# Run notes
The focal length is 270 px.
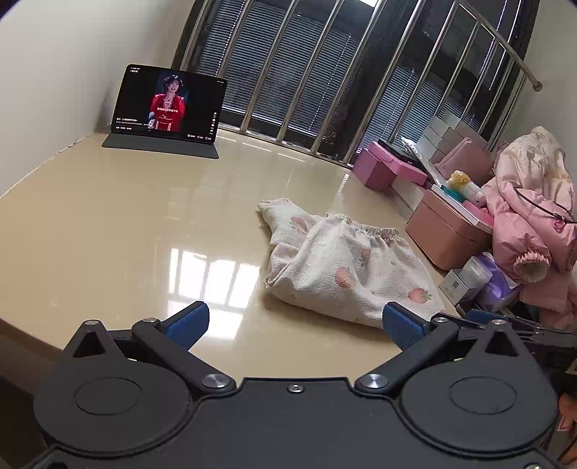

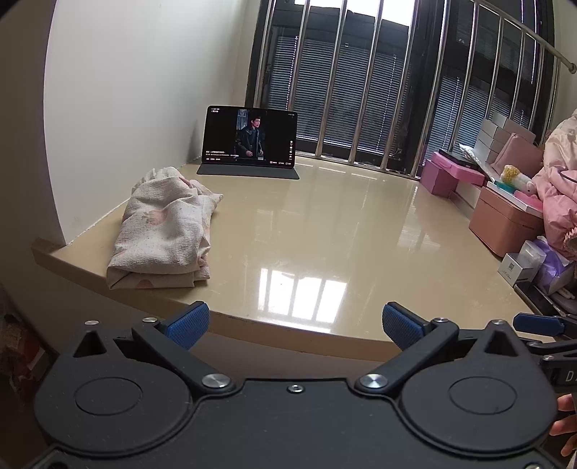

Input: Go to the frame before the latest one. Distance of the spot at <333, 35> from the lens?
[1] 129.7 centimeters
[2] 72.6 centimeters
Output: 2
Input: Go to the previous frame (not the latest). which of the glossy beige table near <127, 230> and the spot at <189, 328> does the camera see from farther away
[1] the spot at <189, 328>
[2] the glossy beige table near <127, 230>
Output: 2
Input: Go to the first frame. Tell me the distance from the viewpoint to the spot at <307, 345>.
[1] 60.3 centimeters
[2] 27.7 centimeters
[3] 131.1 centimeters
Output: 2
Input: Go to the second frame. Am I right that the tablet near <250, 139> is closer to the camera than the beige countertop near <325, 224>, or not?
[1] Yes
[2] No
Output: 2
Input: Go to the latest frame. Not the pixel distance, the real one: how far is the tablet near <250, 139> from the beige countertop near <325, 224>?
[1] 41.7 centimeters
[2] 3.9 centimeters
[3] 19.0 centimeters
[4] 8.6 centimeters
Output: 1
